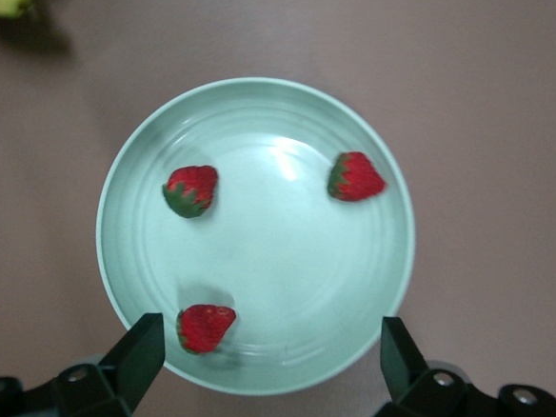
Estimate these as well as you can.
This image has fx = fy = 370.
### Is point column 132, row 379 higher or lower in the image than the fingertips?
Lower

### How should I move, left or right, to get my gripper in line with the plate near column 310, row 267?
Right

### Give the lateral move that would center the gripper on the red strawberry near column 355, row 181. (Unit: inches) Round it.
Right by 2 inches

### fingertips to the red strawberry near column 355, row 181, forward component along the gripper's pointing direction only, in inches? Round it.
3 inches

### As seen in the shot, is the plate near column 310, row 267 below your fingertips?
No

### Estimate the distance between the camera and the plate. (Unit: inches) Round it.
10 inches

